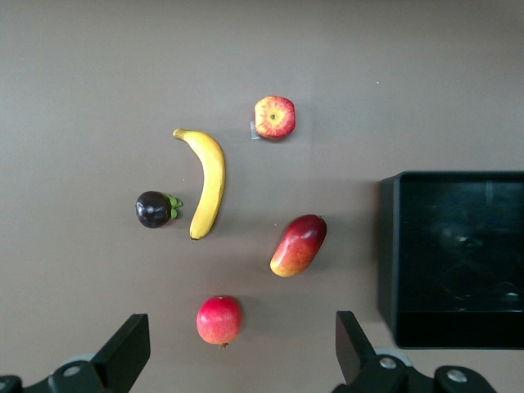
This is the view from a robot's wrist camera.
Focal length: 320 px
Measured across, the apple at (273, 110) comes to 61 millimetres.
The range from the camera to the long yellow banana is 521 millimetres.
